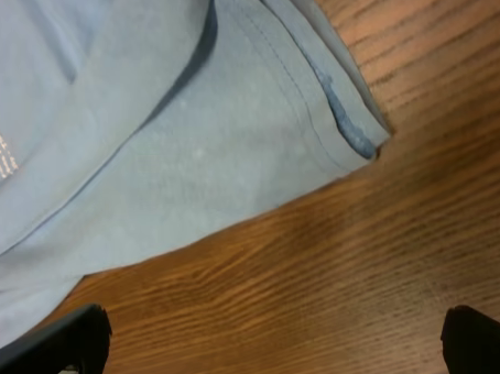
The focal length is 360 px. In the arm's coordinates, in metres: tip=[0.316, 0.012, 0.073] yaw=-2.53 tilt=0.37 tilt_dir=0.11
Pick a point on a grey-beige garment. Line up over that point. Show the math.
Grey-beige garment: pixel (154, 132)
Where the gripper would land: (331, 224)
Offset right in the image ≈ -0.099 m
Offset up in the image ≈ 0.040 m
Image right, in the arm's axes = (cos(yaw), sin(yaw)) = (cos(-2.53), sin(-2.53)) = (-0.819, -0.574)
Image up, in the arm's axes = (-sin(yaw), cos(yaw)) = (0.574, -0.819)
Move = offset right × image right + offset up × image up = -0.099 × (-0.819, -0.574) + 0.040 × (0.574, -0.819) = (0.104, 0.024) m
Target = tip + move = (0.316, 0.012) + (0.104, 0.024) = (0.420, 0.036) m
Length of the move = √(0.104² + 0.024²) = 0.107 m
Lined up before moving (within 0.02 m)? 0.107 ≥ 0.02, so no
